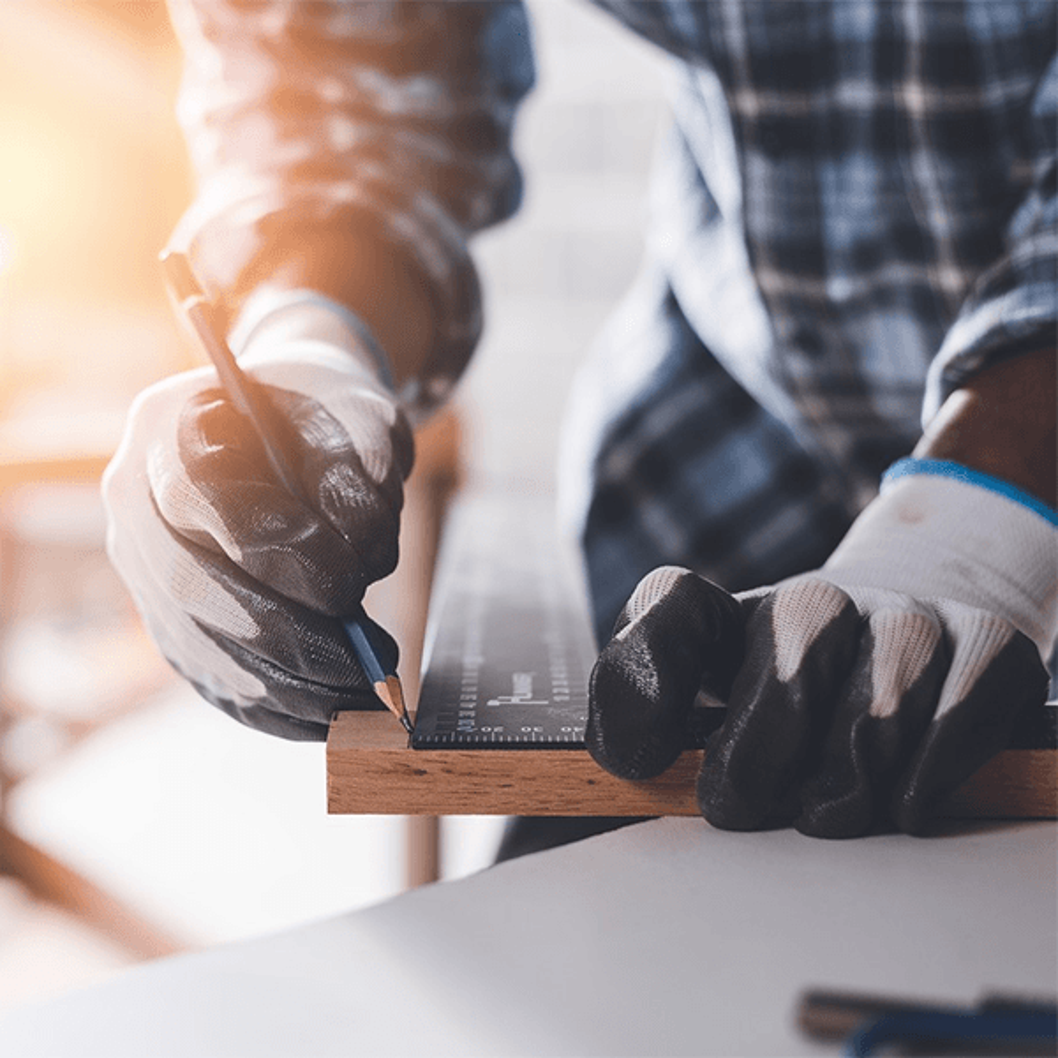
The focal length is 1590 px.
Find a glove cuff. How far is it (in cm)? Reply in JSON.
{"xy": [309, 327], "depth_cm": 51.1}
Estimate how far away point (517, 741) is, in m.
0.359
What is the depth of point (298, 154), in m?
0.578
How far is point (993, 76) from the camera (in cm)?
53.0
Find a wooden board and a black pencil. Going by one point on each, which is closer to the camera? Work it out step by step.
Wooden board: at (586, 787), depth: about 36.1 cm
Black pencil: at (275, 459), depth: about 39.9 cm
Comparison: 36.1 < 39.9
Closer to the camera: wooden board
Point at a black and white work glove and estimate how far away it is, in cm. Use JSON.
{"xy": [845, 662], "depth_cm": 35.5}
